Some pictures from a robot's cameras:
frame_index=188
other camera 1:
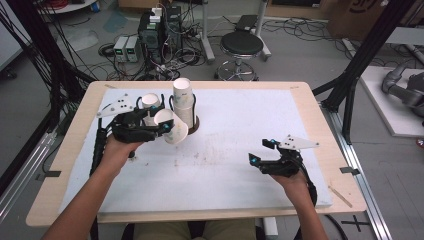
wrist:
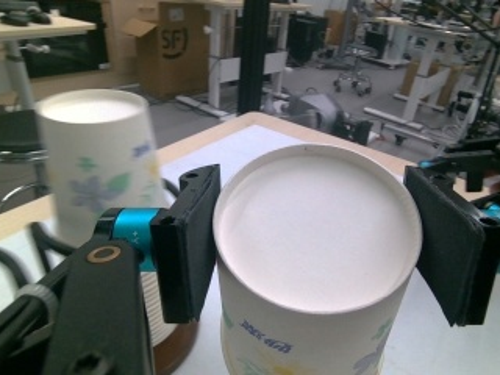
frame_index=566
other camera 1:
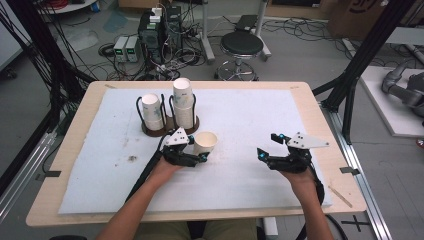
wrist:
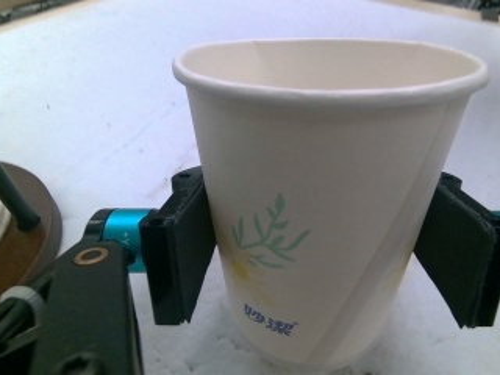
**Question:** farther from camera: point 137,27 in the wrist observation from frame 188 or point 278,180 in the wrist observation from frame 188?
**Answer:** point 137,27 in the wrist observation from frame 188

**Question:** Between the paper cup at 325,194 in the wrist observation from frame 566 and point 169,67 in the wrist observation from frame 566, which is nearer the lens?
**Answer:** the paper cup at 325,194 in the wrist observation from frame 566

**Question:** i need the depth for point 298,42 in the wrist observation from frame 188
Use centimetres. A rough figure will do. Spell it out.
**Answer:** four hundred thirty-three centimetres

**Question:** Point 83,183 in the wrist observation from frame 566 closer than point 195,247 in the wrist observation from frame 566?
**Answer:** no

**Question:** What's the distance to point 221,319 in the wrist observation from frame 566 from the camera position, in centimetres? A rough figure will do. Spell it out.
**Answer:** twelve centimetres

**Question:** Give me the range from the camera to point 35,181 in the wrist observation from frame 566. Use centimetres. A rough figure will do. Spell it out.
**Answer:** sixteen centimetres

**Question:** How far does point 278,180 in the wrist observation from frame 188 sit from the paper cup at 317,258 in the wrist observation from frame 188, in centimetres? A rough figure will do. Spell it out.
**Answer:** three centimetres

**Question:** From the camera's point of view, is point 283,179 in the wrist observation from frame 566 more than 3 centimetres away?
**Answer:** yes

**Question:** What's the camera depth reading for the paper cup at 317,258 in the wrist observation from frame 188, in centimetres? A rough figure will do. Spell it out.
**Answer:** eight centimetres

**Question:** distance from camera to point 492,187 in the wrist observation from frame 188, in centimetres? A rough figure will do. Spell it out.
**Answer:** thirty-four centimetres

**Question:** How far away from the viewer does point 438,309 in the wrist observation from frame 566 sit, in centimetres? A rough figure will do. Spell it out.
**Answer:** twelve centimetres

